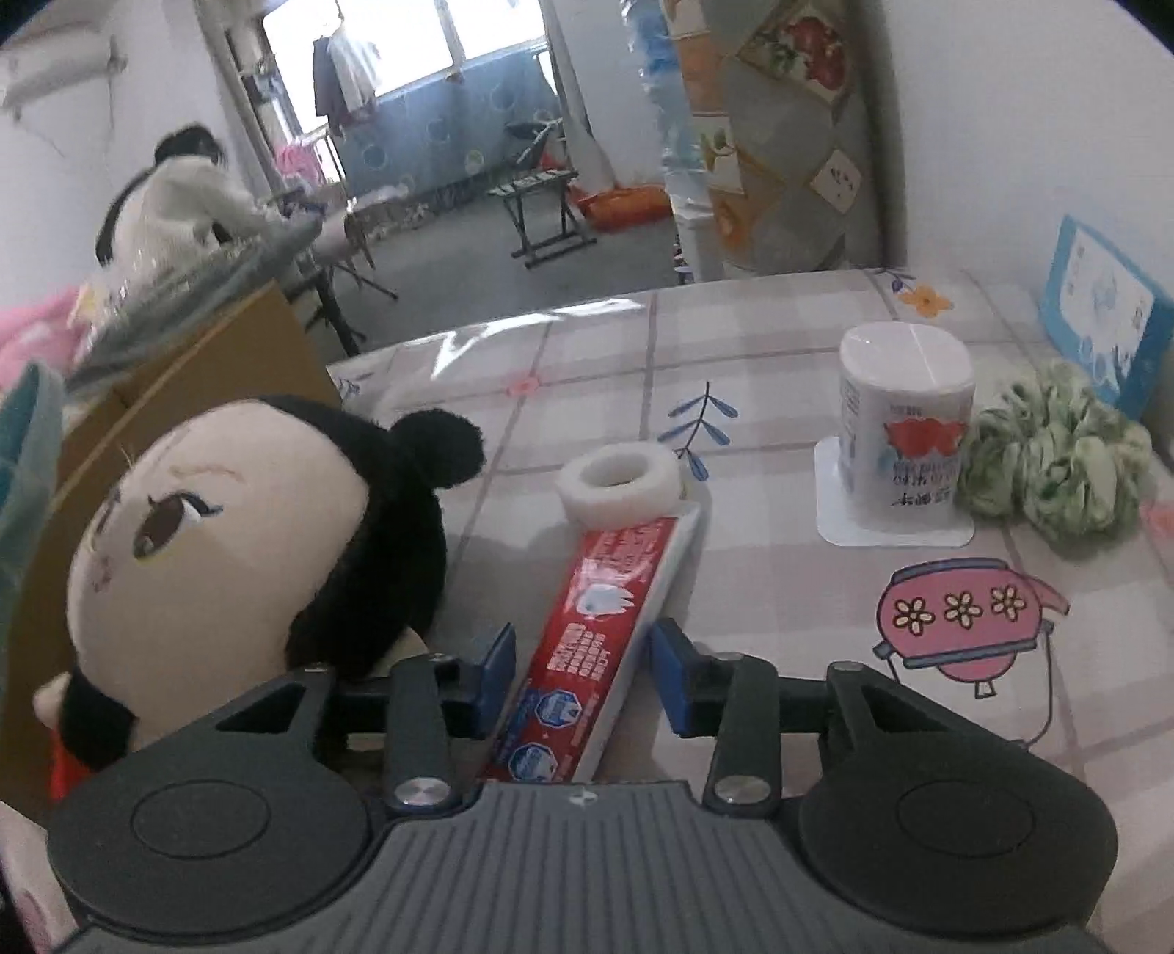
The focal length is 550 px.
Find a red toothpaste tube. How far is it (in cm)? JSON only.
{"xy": [588, 654], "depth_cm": 15.0}
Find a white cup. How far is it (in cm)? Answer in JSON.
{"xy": [907, 379], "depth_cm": 14.0}
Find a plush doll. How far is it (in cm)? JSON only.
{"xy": [275, 534], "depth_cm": 11.9}
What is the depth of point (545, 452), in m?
0.258
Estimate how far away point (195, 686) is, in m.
0.101
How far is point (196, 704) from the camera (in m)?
0.101
